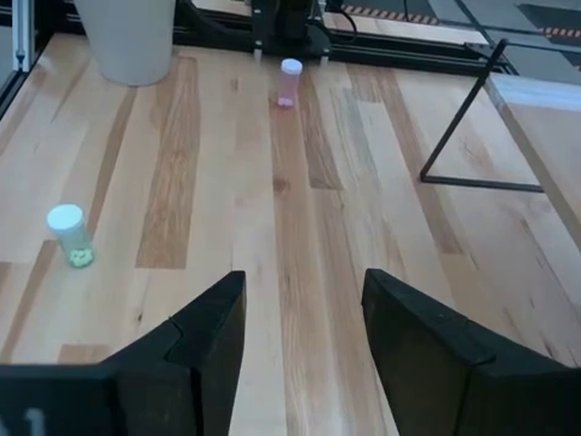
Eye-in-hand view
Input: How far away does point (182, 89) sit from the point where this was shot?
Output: 53.3 cm.
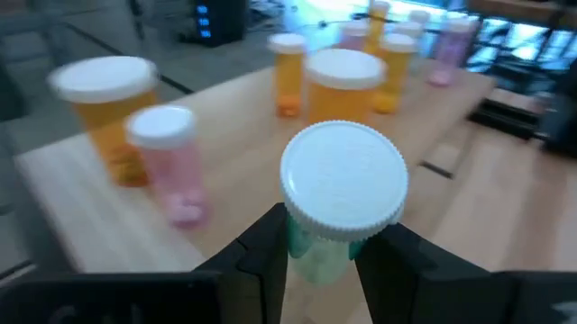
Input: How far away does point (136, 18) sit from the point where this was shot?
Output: 320.2 cm.
